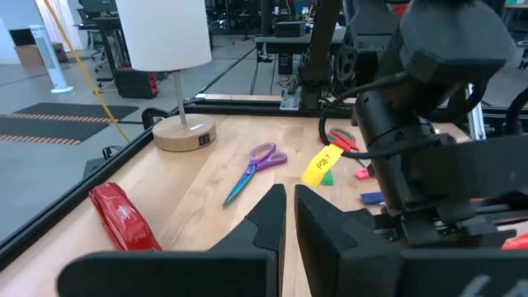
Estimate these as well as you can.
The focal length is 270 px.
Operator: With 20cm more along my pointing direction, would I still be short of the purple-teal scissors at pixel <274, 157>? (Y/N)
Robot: Y
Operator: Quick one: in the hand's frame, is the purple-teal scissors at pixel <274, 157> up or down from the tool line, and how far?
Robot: down 13.8cm
